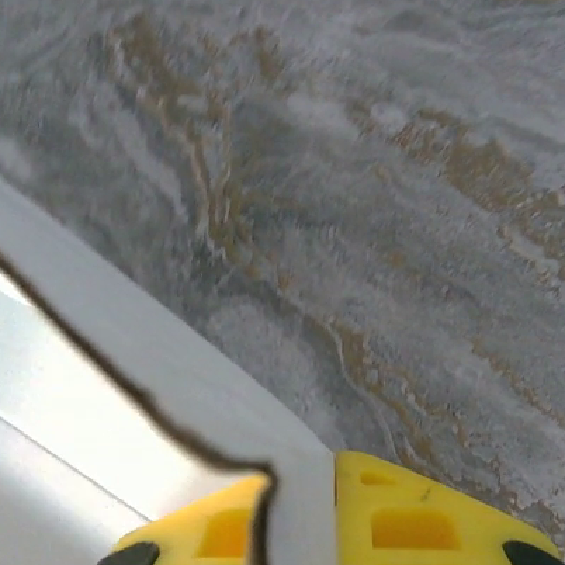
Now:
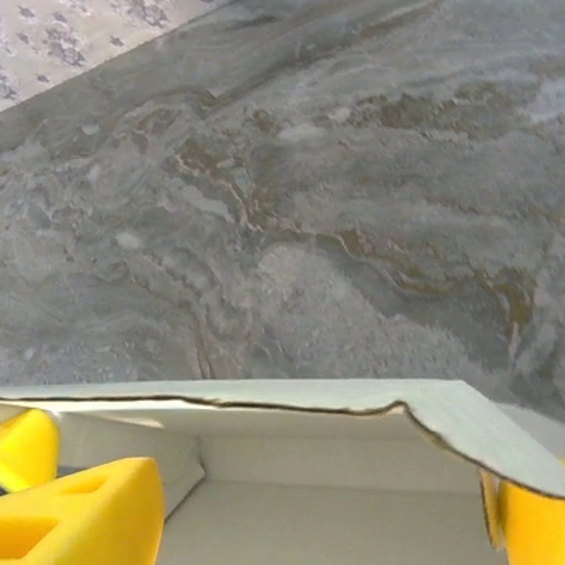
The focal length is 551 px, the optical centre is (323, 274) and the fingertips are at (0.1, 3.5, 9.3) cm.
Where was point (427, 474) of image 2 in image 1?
out of view
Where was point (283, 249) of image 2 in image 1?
[251, 311]
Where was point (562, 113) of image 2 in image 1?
out of view
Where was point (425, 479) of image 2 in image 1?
out of view
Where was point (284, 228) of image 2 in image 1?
[260, 276]
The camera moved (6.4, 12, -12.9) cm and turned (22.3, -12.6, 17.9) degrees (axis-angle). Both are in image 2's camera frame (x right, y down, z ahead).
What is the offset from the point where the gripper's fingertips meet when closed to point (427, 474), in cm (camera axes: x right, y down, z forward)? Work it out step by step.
Match in image 1: out of view, so can't triangulate
Estimated depth ≈ 23.1 cm
Right of the camera = (x - centre x) * depth / focal length = (427 - 323) * 23.1 / 551 = 4.4 cm
Down from the camera = (y - centre y) * depth / focal length = (474 - 274) * 23.1 / 551 = 8.4 cm
From the fingertips = (right, down, depth) - fingertips = (4.4, 8.4, 23.1) - (0.1, 3.5, 9.3) = (4.3, 4.9, 13.8) cm
Between the fingers? no
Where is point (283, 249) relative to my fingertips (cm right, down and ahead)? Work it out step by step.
Match in image 1: (251, 311)
Lens distortion: small
Corrected for the turn = (251, 311) rotated by (-22.3, 12.6, -17.9) degrees = (424, 545)
Disparity in y = 545 - 249 = 296 px
Pixels from centre = 545 - 274 = 271 px
Depth = (focal length * move down - pixels from centre * move ahead) / disparity = (551 * 12 - 271 * (-12.9)) / 296 = (6612 - (-3495.9)) / 296 = 10107.9 / 296 = 34.1 cm
Right of the camera = (x - centre x) * depth / focal length = (283 - 323) * 34.1 / 551 = -2.5 cm
Down from the camera = (y - centre y) * depth / focal length = (249 - 274) * 34.1 / 551 = -1.5 cm
From the fingertips = (right, down, depth) - fingertips = (-2.5, -1.5, 34.1) - (0.1, 3.5, 9.3) = (-2.6, -5.0, 24.8) cm
Between the fingers? no
